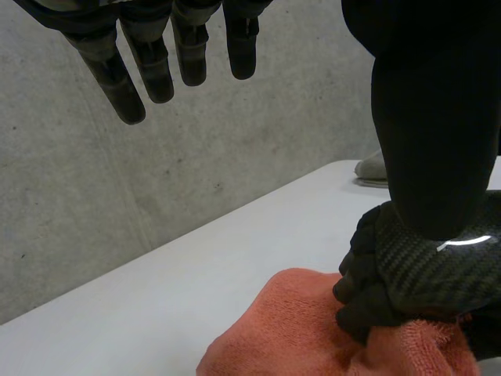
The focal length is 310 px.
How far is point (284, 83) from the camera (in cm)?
87.4
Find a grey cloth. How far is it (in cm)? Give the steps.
Location: (369, 170)
Endpoints: (368, 156), (372, 186)
Span in the image = sqrt((372 - 368)**2 + (186 - 156)**2) = 30 px
True span ~ 6.7 cm
Distance = focal length * true span / span in the image = 310 * 6.7 / 30 = 69.2 cm
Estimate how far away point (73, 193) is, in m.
0.593
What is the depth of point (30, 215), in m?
0.556
